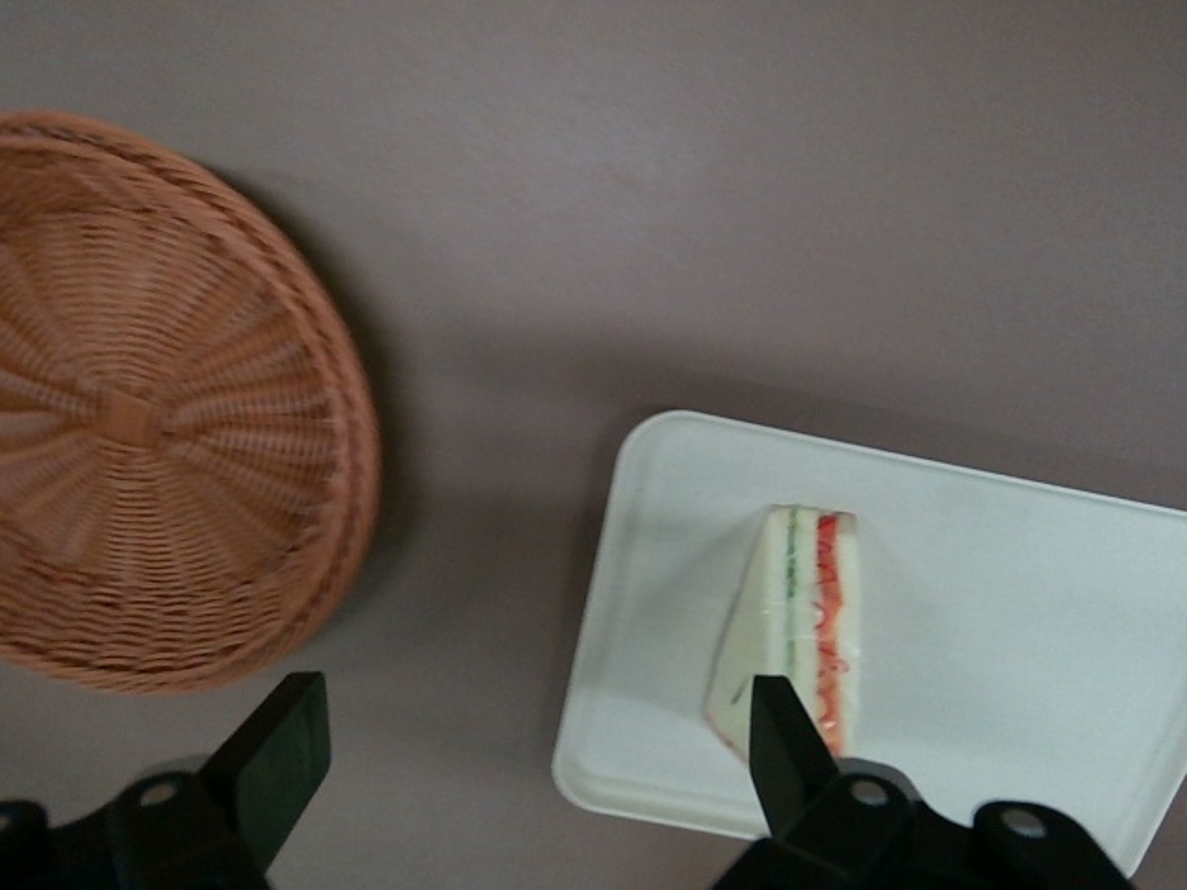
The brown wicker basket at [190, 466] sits forty centimetres from the camera.
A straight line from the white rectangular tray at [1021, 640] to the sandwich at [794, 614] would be sixteen centimetres long.
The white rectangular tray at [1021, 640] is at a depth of forty-two centimetres.
